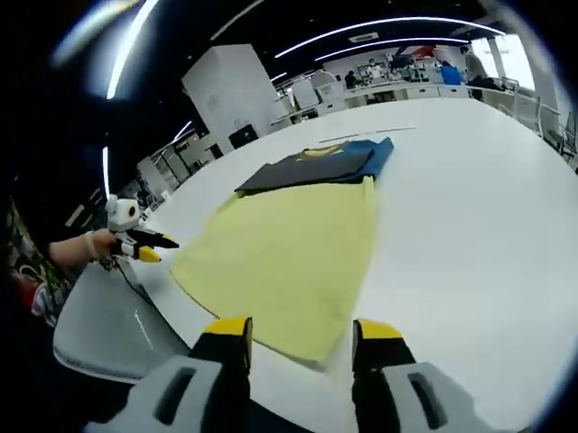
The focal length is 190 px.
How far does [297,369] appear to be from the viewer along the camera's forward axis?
0.369 feet

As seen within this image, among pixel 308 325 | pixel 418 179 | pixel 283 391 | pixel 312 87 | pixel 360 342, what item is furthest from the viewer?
pixel 312 87

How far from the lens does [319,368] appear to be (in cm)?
10.8

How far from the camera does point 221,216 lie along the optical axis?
393 mm

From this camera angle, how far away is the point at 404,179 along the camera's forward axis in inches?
8.95

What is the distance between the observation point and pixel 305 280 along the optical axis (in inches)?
6.91

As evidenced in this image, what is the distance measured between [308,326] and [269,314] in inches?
1.62

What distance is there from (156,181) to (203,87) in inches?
153.75

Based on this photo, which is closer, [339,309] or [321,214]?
[339,309]

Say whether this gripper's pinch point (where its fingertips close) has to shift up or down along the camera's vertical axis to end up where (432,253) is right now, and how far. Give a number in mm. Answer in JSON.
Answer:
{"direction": "up", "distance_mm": 35}

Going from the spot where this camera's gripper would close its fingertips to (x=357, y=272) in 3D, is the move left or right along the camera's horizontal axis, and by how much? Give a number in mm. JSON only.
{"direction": "right", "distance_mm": 39}

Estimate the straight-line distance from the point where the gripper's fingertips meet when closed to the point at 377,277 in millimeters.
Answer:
59

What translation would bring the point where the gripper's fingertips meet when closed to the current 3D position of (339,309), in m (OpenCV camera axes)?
(0.020, 0.007, 0.011)

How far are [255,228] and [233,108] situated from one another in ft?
9.680

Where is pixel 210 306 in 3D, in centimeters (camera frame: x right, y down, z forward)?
(-10.6, 9.1, 19.7)

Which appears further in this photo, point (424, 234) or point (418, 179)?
point (418, 179)

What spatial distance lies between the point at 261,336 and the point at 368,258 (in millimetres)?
118

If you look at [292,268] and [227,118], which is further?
[227,118]

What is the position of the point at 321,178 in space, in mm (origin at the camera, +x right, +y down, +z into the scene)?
(38, -89, 313)

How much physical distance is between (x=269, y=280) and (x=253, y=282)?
2.1 centimetres

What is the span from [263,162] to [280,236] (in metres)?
0.439

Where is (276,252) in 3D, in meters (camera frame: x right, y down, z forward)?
(-0.027, 0.026, 0.224)

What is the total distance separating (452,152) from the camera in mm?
230

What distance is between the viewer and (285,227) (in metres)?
0.254

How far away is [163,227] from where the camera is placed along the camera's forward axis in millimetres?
622

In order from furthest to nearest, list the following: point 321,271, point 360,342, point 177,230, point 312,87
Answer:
point 312,87, point 177,230, point 321,271, point 360,342

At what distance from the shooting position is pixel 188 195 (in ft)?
2.788
